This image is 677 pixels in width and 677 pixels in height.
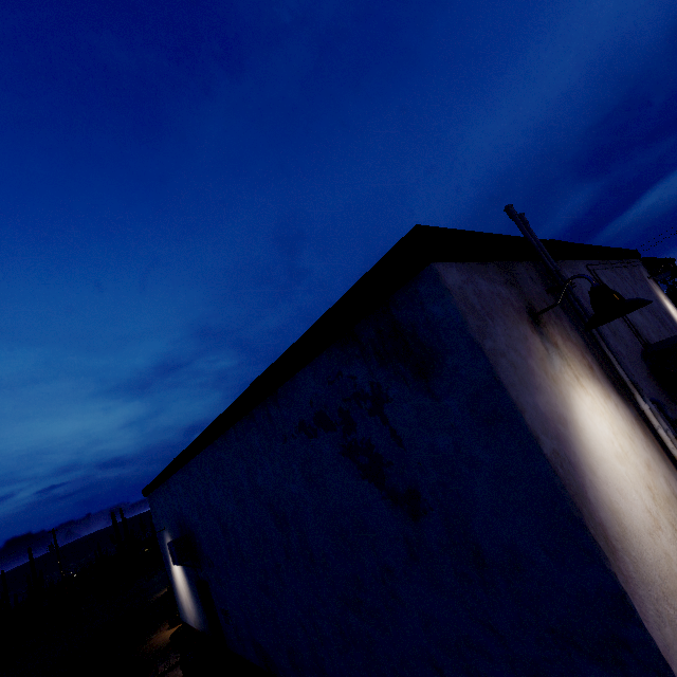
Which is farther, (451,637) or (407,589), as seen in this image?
(407,589)

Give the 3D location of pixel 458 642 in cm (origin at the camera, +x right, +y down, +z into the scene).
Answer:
(98, 249, 278)

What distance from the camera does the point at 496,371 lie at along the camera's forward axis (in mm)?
2209

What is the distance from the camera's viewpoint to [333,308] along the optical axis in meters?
3.11

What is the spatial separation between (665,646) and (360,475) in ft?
7.21

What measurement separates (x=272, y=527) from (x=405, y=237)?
14.9 feet

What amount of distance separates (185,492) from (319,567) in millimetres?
5290

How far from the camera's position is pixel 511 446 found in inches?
86.7

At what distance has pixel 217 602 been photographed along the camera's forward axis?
7625 mm

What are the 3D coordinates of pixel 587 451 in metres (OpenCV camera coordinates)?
(1.78, 0.80, 2.41)

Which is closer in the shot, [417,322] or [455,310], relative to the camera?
[455,310]

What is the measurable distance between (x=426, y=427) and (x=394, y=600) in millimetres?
1929

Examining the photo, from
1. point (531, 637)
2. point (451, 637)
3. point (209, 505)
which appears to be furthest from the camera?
point (209, 505)

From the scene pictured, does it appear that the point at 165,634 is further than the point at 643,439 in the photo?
Yes

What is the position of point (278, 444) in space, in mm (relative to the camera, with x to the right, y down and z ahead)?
(-783, 1394, 4438)

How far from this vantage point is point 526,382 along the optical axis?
7.79 feet

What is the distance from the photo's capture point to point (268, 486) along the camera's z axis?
4852mm

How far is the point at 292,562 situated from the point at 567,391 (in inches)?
163

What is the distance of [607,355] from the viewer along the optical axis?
340 cm

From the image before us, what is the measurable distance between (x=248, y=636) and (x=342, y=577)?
437 centimetres

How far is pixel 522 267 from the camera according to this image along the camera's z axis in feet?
11.5

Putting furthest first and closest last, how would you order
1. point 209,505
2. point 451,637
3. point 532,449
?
point 209,505
point 451,637
point 532,449

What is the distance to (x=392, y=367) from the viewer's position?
2820 millimetres
